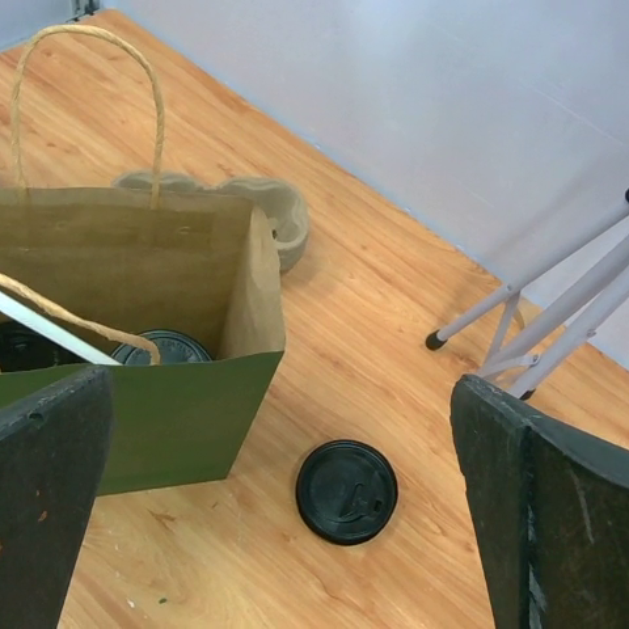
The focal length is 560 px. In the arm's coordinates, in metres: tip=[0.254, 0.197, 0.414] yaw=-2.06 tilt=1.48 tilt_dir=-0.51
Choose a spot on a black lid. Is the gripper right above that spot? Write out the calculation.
Black lid: pixel (345, 490)
Spot straight below the gripper: (188, 596)
Error right in the picture ≈ 0.133 m
Error up in the picture ≈ 0.090 m
Picture right, in the arm's axes = (cos(yaw), sin(yaw)) = (cos(-2.06), sin(-2.06)) = (-0.470, -0.883)
Picture up, in the arm's axes = (-sin(yaw), cos(yaw)) = (0.883, -0.470)
Move = error right × picture right + error up × picture up = 0.133 × (-0.470, -0.883) + 0.090 × (0.883, -0.470) = (0.017, -0.160) m
New position = tip + move = (0.254, 0.197) + (0.017, -0.160) = (0.271, 0.037) m
Length of the move = √(0.017² + (-0.160)²) = 0.161 m
Lined up (within 0.02 m)? 0.161 ≥ 0.02, so no
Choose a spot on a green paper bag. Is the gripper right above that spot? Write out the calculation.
Green paper bag: pixel (152, 261)
Spot straight below the gripper: (188, 596)
Error right in the picture ≈ -0.058 m
Error up in the picture ≈ 0.183 m
Picture right, in the arm's axes = (cos(yaw), sin(yaw)) = (cos(-2.06), sin(-2.06)) = (-0.470, -0.883)
Picture up, in the arm's axes = (-sin(yaw), cos(yaw)) = (0.883, -0.470)
Move = error right × picture right + error up × picture up = -0.058 × (-0.470, -0.883) + 0.183 × (0.883, -0.470) = (0.189, -0.035) m
New position = tip + move = (0.254, 0.197) + (0.189, -0.035) = (0.443, 0.162) m
Length of the move = √(0.189² + (-0.035)²) = 0.192 m
Lined up (within 0.02 m)? 0.192 ≥ 0.02, so no
